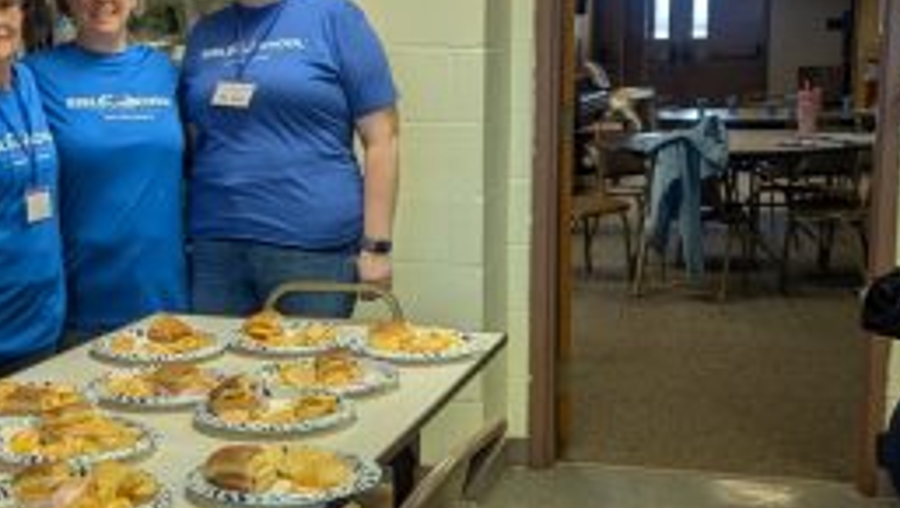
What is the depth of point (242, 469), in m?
2.062
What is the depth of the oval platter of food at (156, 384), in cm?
257.8
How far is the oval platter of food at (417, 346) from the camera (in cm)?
284.2
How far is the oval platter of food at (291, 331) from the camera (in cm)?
293.2
